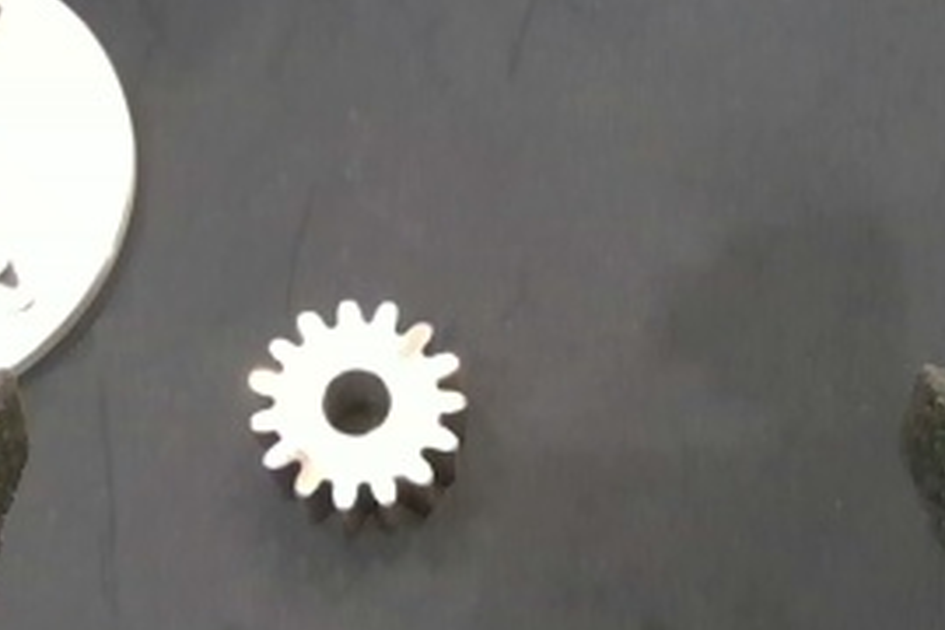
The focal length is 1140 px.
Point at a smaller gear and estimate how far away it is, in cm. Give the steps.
Position in the image: (355, 425)
Endpoints: (357, 306), (357, 519)
Size in the image = 519 - 306 = 213 px
True size ~ 5.0 cm
Depth = focal length * true size / size in the image = 1140 * 5.0 / 213 = 26.8 cm
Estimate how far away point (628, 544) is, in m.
0.281
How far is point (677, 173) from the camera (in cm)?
30.2
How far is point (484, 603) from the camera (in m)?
0.281
